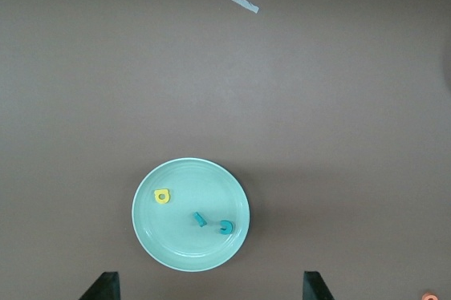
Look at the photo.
[request] Operator question: is the green plate at (200,185) to the gripper's left in this view?
Options: Yes | No
[reply] Yes
